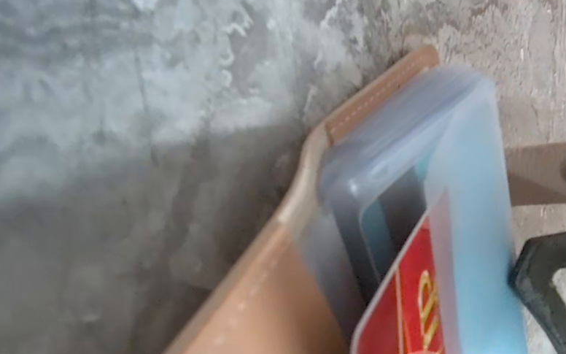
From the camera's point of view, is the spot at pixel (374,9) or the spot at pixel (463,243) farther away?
the spot at pixel (374,9)
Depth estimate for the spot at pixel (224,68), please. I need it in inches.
about 3.9 inches
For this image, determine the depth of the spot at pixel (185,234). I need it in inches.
about 3.5 inches
